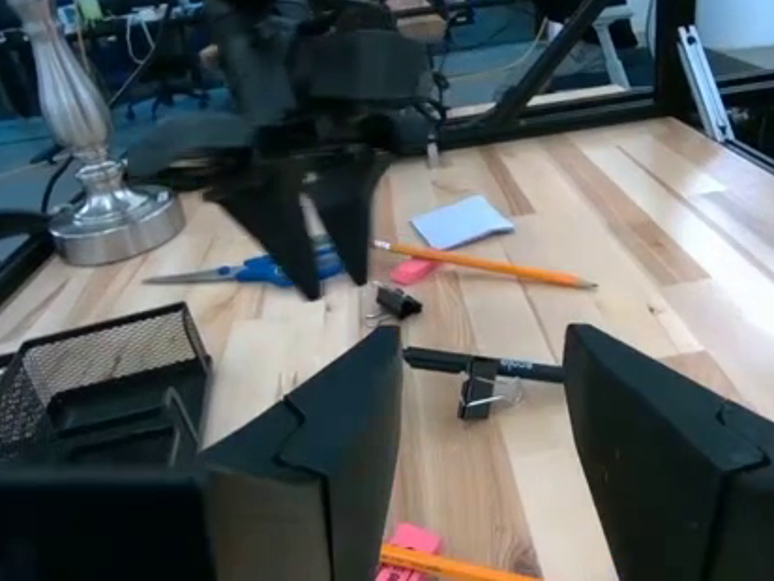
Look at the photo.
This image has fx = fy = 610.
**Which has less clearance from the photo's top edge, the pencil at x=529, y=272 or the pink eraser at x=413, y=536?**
the pencil

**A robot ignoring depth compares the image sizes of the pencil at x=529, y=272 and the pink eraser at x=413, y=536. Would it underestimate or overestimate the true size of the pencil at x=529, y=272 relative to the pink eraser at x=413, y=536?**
underestimate

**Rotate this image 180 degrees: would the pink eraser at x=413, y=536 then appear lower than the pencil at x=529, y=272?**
no

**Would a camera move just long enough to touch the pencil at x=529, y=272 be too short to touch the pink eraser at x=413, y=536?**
no

